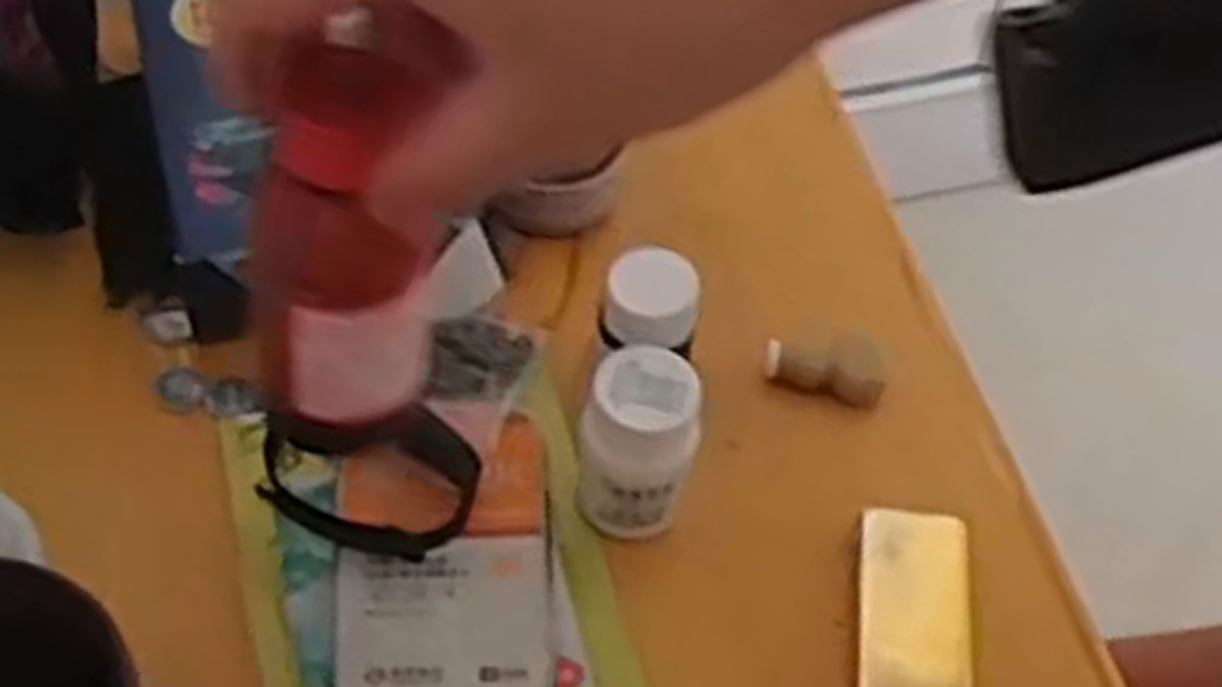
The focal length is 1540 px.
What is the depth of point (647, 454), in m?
0.465
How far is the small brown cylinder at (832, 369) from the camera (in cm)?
52.7
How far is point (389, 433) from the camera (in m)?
0.465
